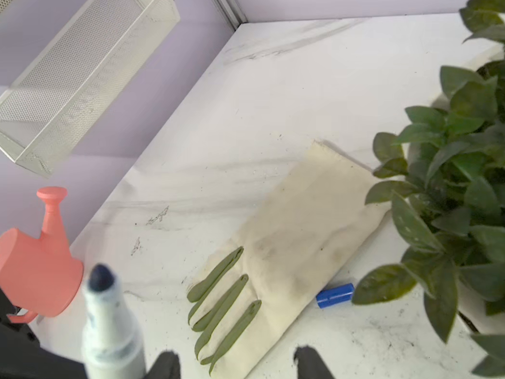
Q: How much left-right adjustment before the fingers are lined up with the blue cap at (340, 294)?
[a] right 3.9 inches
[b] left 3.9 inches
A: [a] right 3.9 inches
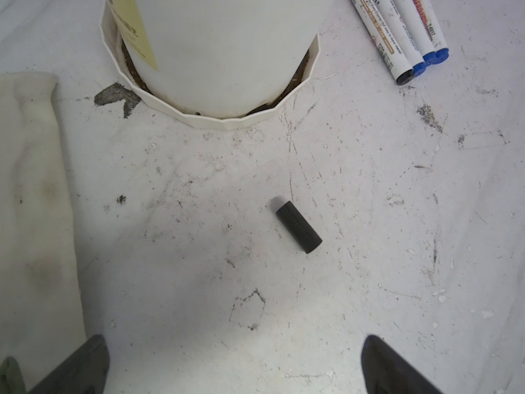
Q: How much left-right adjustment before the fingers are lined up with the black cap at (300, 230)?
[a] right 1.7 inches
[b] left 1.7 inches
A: [a] right 1.7 inches
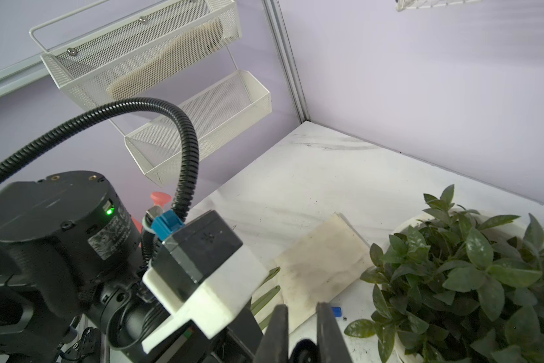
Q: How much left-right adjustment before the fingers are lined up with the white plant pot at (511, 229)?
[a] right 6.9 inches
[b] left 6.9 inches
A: [a] right 6.9 inches
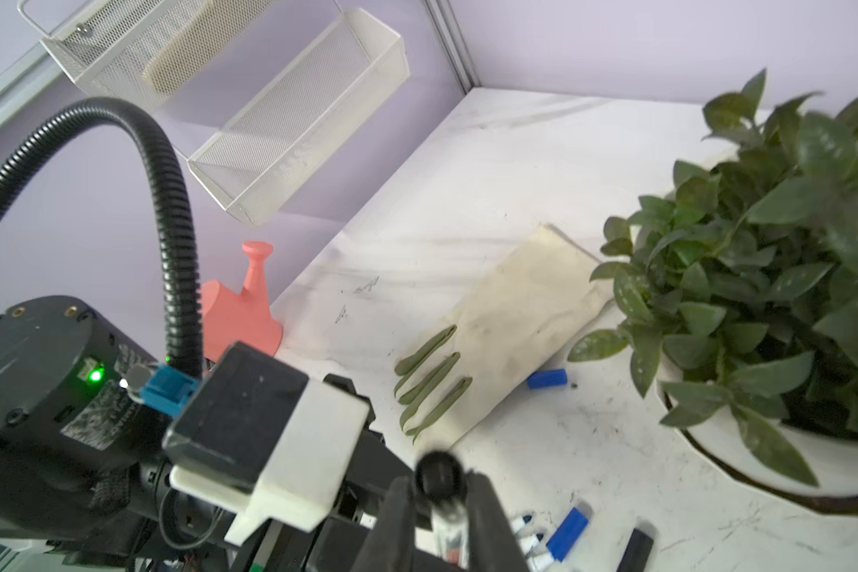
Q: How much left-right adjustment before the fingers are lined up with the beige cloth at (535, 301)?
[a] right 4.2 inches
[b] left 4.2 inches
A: [a] right 4.2 inches
